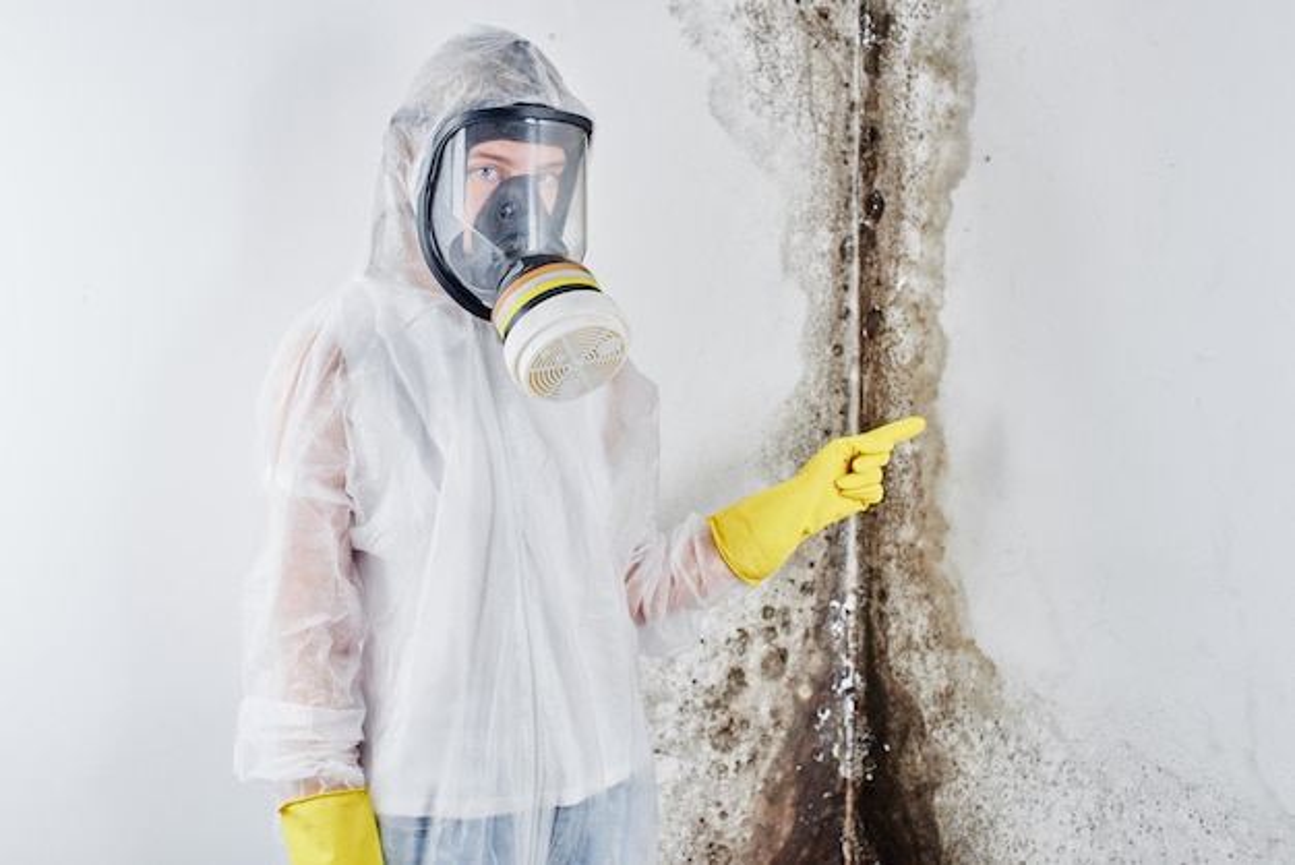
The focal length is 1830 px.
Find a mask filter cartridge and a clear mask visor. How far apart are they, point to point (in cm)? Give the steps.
Mask filter cartridge: pixel (559, 332), depth ≈ 154.3 cm
Clear mask visor: pixel (507, 199), depth ≈ 162.6 cm
Difference across the image ≈ 13.2 cm
Depth difference = 162.6 - 154.3 = 8.3 cm
Straight-line distance = √(difference across the image² + depth difference²) = √(13.2² + 8.3²) = 15.6 cm
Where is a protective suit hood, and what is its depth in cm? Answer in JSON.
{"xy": [429, 116], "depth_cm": 164.5}
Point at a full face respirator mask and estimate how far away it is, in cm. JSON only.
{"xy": [522, 245], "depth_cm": 162.7}
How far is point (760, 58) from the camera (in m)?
2.059
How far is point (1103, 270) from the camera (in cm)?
180.4
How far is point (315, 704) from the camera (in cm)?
155.8
